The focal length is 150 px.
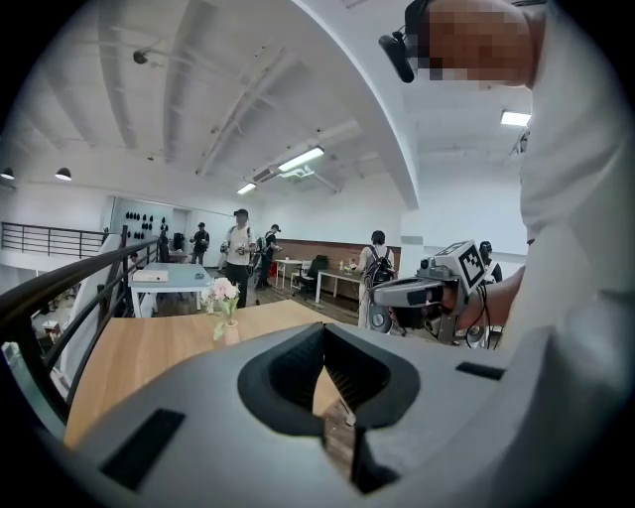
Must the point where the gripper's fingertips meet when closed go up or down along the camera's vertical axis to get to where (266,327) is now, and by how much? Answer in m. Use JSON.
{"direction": "down", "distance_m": 0.360}

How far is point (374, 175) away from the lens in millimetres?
3217

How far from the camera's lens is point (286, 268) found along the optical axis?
4.548 metres

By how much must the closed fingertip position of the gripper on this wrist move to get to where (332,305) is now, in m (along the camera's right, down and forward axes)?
(0.287, 1.163, 3.105)

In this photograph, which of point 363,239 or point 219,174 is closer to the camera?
point 363,239

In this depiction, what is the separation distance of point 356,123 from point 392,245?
7.969 ft

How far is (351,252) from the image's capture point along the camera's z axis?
3.588 m

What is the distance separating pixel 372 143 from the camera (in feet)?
3.618

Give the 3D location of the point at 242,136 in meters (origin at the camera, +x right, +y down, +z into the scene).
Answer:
(-1.729, -2.570, 2.657)

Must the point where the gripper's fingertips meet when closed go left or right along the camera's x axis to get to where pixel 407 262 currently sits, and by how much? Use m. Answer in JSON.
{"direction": "right", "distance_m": 1.672}

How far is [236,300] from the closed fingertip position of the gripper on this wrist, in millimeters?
561

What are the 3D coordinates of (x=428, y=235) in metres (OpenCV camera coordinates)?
(2.023, -0.281, 2.433)

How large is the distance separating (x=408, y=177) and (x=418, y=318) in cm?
183.9

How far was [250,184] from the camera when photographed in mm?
4067

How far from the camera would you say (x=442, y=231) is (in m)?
2.275

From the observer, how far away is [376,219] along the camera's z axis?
320.2 cm

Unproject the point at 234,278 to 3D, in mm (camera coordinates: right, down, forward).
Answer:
(-1371, 447, 2207)

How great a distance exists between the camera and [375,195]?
3217 mm

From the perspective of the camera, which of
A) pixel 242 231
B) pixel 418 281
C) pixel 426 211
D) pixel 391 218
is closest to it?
pixel 418 281

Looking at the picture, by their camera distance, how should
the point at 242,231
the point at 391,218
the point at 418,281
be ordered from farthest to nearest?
the point at 391,218, the point at 242,231, the point at 418,281

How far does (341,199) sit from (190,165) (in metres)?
5.234

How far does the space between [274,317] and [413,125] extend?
3081 millimetres

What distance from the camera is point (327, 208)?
159.37 inches

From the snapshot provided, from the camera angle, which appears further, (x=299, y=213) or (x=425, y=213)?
(x=299, y=213)

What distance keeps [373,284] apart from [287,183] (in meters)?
4.042

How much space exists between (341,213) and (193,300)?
3.800 metres
